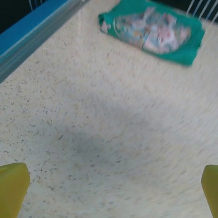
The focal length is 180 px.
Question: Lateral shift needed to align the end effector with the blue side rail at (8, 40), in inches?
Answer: 8.3 inches left.

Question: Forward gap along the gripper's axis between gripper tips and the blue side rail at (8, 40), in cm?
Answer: ~29.4 centimeters.

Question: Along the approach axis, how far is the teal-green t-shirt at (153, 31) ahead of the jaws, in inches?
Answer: ~12.6 inches.

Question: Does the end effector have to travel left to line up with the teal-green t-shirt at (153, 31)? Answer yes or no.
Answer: No.

